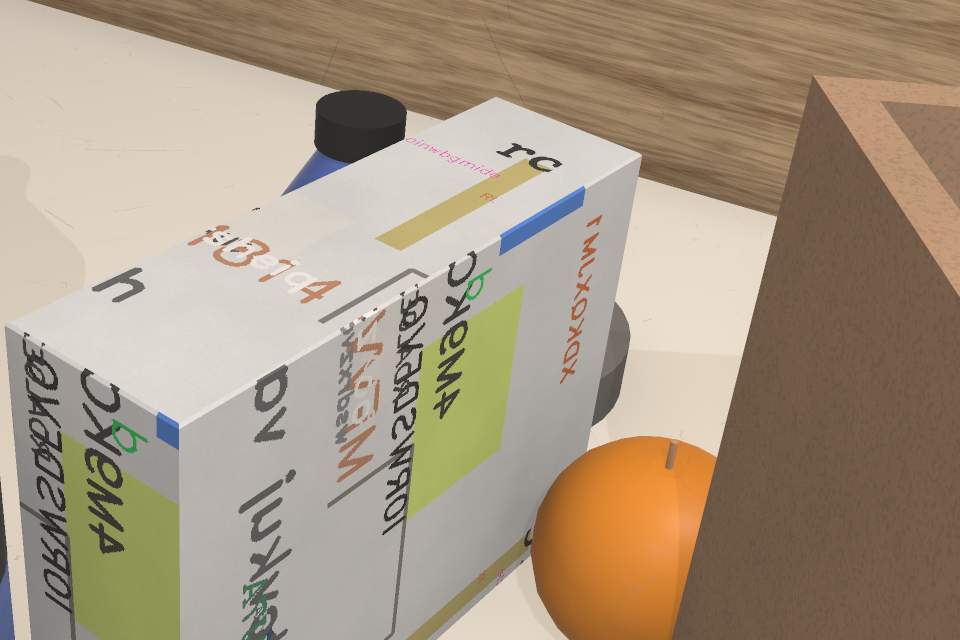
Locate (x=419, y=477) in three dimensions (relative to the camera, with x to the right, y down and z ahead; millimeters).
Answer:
(-17, 45, 407)

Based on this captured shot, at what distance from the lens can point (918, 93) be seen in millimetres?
323

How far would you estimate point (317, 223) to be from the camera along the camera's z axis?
0.384 meters

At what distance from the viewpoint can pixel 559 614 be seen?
0.443 m

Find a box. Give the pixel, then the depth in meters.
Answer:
[325,396], 0.347 meters

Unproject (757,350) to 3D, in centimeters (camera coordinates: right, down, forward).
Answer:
(7.0, 0.8, 35.5)

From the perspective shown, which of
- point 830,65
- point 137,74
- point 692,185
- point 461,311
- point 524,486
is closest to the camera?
point 461,311

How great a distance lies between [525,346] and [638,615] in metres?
0.088

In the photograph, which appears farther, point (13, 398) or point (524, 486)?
point (524, 486)

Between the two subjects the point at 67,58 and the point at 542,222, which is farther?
the point at 67,58

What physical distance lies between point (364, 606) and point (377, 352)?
0.091 metres

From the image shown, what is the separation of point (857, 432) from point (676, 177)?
490 mm

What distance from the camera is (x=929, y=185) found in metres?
0.281

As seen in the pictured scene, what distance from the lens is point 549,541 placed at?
442mm

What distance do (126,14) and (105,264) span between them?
284 millimetres

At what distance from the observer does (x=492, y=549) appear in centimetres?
47.3

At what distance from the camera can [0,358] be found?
57.0 centimetres

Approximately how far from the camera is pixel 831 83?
322 millimetres
